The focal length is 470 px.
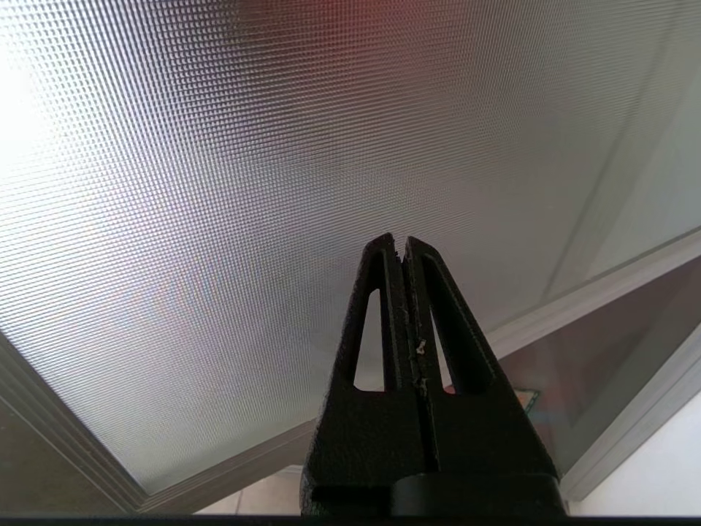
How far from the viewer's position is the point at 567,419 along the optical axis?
27.52 inches

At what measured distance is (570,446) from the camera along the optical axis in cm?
76.3

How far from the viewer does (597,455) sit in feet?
2.539

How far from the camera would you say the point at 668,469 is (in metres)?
0.680

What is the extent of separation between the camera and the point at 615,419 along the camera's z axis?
0.681m

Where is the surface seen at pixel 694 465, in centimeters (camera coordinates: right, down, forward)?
(47.1, 27.8, 62.8)

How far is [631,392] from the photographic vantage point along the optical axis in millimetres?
620

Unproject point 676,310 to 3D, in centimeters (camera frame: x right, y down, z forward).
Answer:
(35.0, 5.1, 49.4)

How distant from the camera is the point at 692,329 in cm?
51.1

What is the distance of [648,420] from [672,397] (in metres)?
0.070

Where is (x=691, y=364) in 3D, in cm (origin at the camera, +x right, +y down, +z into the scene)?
(41.2, 12.2, 55.5)

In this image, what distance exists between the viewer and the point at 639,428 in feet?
2.239

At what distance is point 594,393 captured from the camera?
2.091ft

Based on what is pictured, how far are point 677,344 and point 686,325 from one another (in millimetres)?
39
